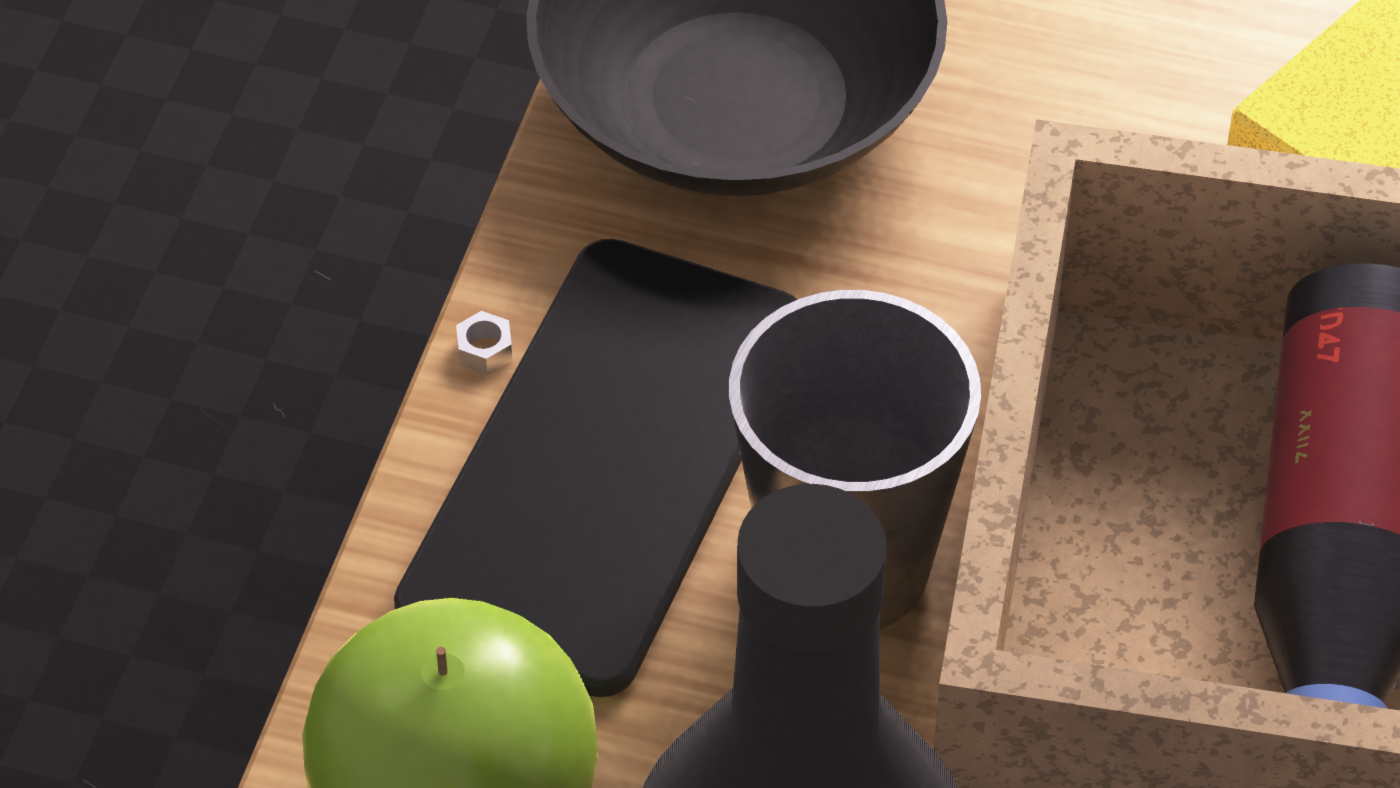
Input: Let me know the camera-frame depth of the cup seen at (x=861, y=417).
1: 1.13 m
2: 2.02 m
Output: 1
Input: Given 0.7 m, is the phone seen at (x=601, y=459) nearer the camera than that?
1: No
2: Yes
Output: 1
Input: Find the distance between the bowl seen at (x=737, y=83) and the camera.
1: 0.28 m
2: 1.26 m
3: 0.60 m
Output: 2
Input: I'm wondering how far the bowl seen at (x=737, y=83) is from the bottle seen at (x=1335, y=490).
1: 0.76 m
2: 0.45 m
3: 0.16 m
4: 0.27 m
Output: 4
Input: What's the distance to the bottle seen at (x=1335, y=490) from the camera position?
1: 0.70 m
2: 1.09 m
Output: 2
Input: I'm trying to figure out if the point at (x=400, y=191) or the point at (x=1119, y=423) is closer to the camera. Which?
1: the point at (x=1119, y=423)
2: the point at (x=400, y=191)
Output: 1
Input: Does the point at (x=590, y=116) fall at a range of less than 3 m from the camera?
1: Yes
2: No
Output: 1
